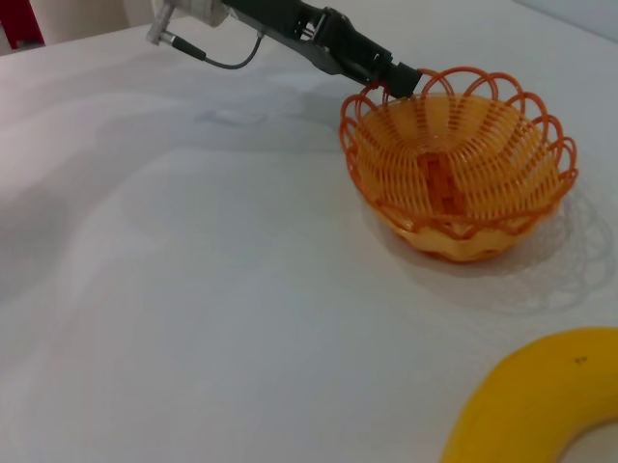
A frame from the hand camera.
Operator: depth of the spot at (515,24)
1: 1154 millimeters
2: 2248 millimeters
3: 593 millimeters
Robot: 3
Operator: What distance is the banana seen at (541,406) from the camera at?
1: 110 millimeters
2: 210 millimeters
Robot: 2
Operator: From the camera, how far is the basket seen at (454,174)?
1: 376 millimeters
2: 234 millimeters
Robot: 1
